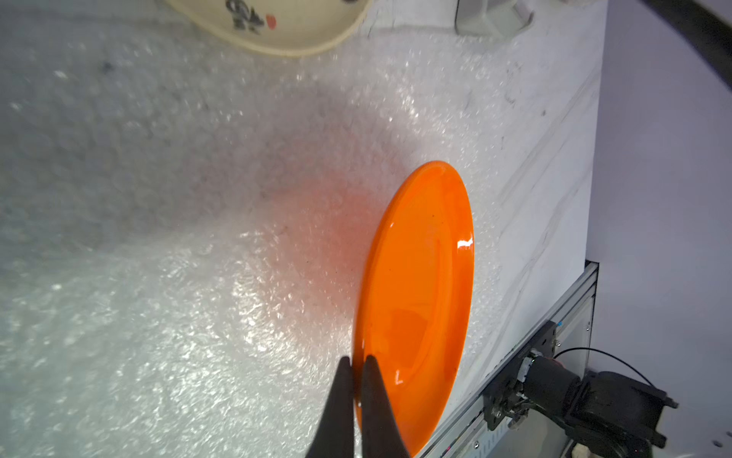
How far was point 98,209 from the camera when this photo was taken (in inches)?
4.64

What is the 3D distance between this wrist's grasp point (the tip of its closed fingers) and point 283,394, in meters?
0.122

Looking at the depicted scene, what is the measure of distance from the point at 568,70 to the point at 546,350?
1.344 ft

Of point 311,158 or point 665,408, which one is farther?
point 665,408

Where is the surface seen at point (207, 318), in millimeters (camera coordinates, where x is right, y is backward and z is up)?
(-90, -149, -51)

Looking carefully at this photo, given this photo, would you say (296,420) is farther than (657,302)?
No

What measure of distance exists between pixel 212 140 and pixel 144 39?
0.155ft

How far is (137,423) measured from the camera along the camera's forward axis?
13.8cm

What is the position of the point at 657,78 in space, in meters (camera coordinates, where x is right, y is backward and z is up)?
(0.473, -0.408, 0.220)

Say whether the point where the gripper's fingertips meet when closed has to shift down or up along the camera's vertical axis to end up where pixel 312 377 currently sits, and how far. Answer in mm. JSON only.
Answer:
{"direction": "down", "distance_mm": 57}

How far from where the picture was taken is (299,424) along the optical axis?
0.194m

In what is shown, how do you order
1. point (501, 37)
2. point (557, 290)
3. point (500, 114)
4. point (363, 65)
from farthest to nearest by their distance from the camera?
point (557, 290)
point (500, 114)
point (501, 37)
point (363, 65)

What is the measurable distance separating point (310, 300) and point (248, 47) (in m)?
0.147

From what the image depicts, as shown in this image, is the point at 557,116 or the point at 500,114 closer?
the point at 500,114

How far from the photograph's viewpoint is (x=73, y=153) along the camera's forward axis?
4.38 inches

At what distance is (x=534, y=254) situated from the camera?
372mm

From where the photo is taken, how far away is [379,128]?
0.637ft

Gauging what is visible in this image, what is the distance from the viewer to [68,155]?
11.1cm

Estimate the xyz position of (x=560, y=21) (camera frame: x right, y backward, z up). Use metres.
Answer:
(0.247, -0.318, 0.237)

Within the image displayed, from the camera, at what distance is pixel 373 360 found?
9.0 cm

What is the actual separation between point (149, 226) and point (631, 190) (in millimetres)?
699

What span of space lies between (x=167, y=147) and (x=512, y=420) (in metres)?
0.539

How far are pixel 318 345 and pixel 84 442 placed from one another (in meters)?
0.126

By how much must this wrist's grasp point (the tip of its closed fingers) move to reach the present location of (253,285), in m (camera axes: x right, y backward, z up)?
(-0.068, -0.065, 0.015)

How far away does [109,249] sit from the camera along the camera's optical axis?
0.400 ft

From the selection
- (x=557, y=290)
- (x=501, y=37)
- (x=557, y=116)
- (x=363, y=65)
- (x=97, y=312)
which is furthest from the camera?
(x=557, y=290)

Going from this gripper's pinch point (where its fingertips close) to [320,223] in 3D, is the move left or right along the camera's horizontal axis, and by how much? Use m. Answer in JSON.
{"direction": "left", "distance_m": 0.029}
